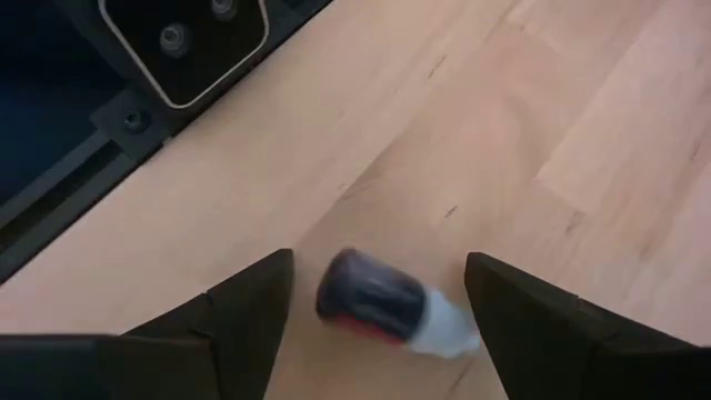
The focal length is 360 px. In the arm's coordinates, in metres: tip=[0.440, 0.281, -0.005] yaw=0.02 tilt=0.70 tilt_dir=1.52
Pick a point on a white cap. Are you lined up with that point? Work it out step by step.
White cap: at (444, 328)
Where the gripper would land, going straight down: (388, 263)
Gap right in the image ≈ 0.015 m
Gap up in the image ≈ -0.019 m
Image right, in the arm's axes = (cos(yaw), sin(yaw)) = (cos(0.02), sin(0.02)) = (1.000, 0.020)
Image up, in the arm's axes = (-sin(yaw), cos(yaw)) = (-0.020, 1.000)
Move = gap right × image right + gap up × image up = 0.015 × (1.000, 0.020) + (-0.019) × (-0.020, 1.000) = (0.015, -0.019) m
Target = tip + move = (0.440, 0.281) + (0.015, -0.019) = (0.455, 0.262) m
Distance to move = √(0.015² + (-0.019)²) = 0.024 m
Lined up (within 0.02 m)? 0.024 ≥ 0.02, so no
